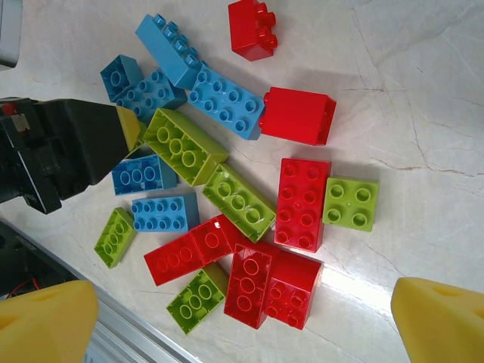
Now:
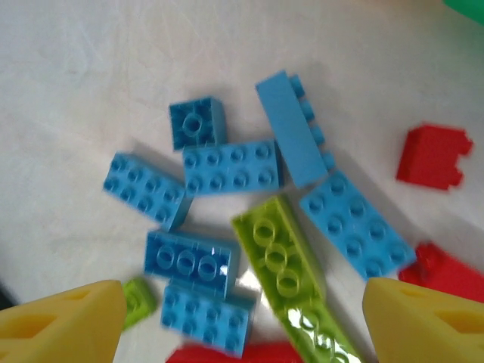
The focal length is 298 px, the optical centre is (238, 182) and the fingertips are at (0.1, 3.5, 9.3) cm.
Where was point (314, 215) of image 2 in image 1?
[196, 103]
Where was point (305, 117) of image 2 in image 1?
[168, 40]
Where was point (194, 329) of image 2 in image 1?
[154, 224]
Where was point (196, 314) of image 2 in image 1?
[151, 213]
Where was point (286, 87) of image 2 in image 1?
[152, 25]
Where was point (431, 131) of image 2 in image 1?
[233, 8]
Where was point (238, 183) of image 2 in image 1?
[148, 104]
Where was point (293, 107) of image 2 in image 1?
[159, 36]
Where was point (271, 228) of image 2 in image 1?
[166, 131]
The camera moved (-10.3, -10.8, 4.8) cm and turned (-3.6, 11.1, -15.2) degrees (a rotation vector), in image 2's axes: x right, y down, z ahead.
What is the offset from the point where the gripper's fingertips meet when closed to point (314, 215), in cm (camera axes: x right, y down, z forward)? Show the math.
Same point in image 1: (196, 103)
Lens distortion: small
Without the rotation = (196, 103) rotated by (3.6, -11.1, 15.2) degrees = (161, 62)
Disparity in x = 161 − 314 = -153 px
Pixels from centre = 161 − 238 = -77 px
Depth = (focal length × move right − pixels from centre × move ahead) / disparity = (298 × (-10.3) − (-77) × 4.8) / (-153) = (-3069.4 − (-369.6)) / (-153) = -2699.8 / (-153) = 17.6 cm
Right of the camera = (x − centre x) × depth / focal length = (314 − 238) × 17.6 / 298 = 4.5 cm
Down from the camera = (y − centre y) × depth / focal length = (215 − 182) × 17.6 / 298 = 1.9 cm
From the fingertips = (right, down, depth) − fingertips = (4.5, 1.9, 17.6) − (0.1, 3.5, 9.3) = (4.4, -1.6, 8.3) cm
Would closing now pinch that exact spot? no
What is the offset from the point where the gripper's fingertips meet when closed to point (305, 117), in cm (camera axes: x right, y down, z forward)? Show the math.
Same point in image 1: (168, 40)
Lens distortion: small
Without the rotation = (168, 40) rotated by (3.6, -11.1, 15.2) degrees = (148, -15)
Disparity in x = 148 − 305 = -157 px
Pixels from centre = 148 − 238 = -90 px
Depth = (focal length × move right − pixels from centre × move ahead) / disparity = (298 × (-10.3) − (-90) × 4.8) / (-157) = (-3069.4 − (-432)) / (-157) = -2637.4 / (-157) = 16.8 cm
Right of the camera = (x − centre x) × depth / focal length = (305 − 238) × 16.8 / 298 = 3.8 cm
Down from the camera = (y − centre y) × depth / focal length = (117 − 182) × 16.8 / 298 = -3.7 cm
From the fingertips = (right, down, depth) − fingertips = (3.8, -3.7, 16.8) − (0.1, 3.5, 9.3) = (3.7, -7.2, 7.5) cm
Would closing now pinch that exact spot? no
